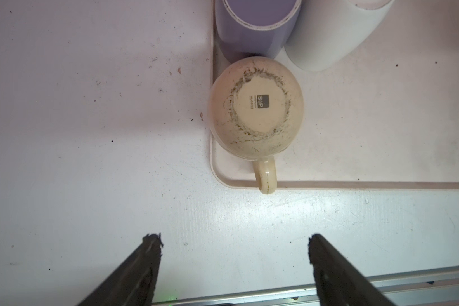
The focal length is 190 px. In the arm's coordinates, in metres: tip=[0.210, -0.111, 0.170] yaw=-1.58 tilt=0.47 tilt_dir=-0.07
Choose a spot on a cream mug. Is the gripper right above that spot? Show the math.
Cream mug: pixel (255, 111)
Going straight down, the gripper lands at: (229, 180)
Error right in the image ≈ 0.021 m
Error up in the image ≈ 0.074 m
Image right, in the arm's axes = (cos(yaw), sin(yaw)) = (cos(-1.58), sin(-1.58)) = (-0.009, -1.000)
Image up, in the arm's axes = (-sin(yaw), cos(yaw)) = (1.000, -0.009)
Move = error right × image right + error up × image up = 0.021 × (-0.009, -1.000) + 0.074 × (1.000, -0.009) = (0.074, -0.022) m
Target = tip + move = (0.210, -0.111) + (0.074, -0.022) = (0.284, -0.133) m
Distance to move = √(0.074² + (-0.022)²) = 0.077 m
Lined up (within 0.02 m)? 0.077 ≥ 0.02, so no
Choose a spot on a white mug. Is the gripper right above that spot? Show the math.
White mug: pixel (336, 27)
Going straight down, the gripper lands at: (229, 180)
Error right in the image ≈ 0.097 m
Error up in the image ≈ 0.146 m
Image right, in the arm's axes = (cos(yaw), sin(yaw)) = (cos(-1.58), sin(-1.58)) = (-0.009, -1.000)
Image up, in the arm's axes = (-sin(yaw), cos(yaw)) = (1.000, -0.009)
Move = error right × image right + error up × image up = 0.097 × (-0.009, -1.000) + 0.146 × (1.000, -0.009) = (0.145, -0.098) m
Target = tip + move = (0.210, -0.111) + (0.145, -0.098) = (0.355, -0.209) m
Distance to move = √(0.145² + (-0.098)²) = 0.175 m
Lined up (within 0.02 m)? 0.175 ≥ 0.02, so no
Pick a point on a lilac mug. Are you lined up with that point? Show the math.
Lilac mug: pixel (255, 18)
Going straight down, the gripper lands at: (229, 180)
Error right in the image ≈ 0.022 m
Error up in the image ≈ 0.150 m
Image right, in the arm's axes = (cos(yaw), sin(yaw)) = (cos(-1.58), sin(-1.58)) = (-0.009, -1.000)
Image up, in the arm's axes = (-sin(yaw), cos(yaw)) = (1.000, -0.009)
Move = error right × image right + error up × image up = 0.022 × (-0.009, -1.000) + 0.150 × (1.000, -0.009) = (0.150, -0.023) m
Target = tip + move = (0.210, -0.111) + (0.150, -0.023) = (0.360, -0.134) m
Distance to move = √(0.150² + (-0.023)²) = 0.152 m
Lined up (within 0.02 m)? 0.152 ≥ 0.02, so no
